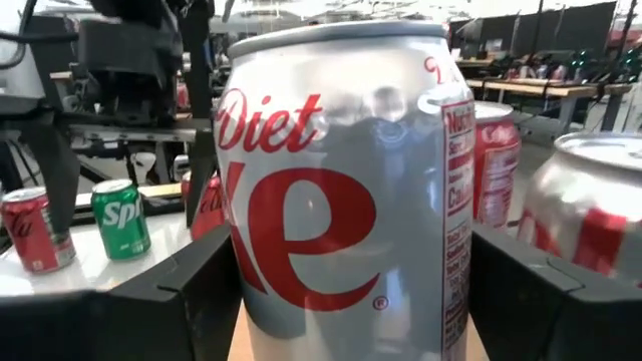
Question: If a sideways scanning beam hits the silver can at 583,210 after the green can at 116,201, is it travelling toward the right or left?
Answer: right

Question: If you rotated this photo by 180 degrees, would the red can at 498,141 be the lower of the two, compared with the green can at 116,201?
Answer: yes

Question: Taking horizontal pixel position as a number rising toward the right, does the green can at 116,201 score lower than the silver can at 583,210?
Answer: yes

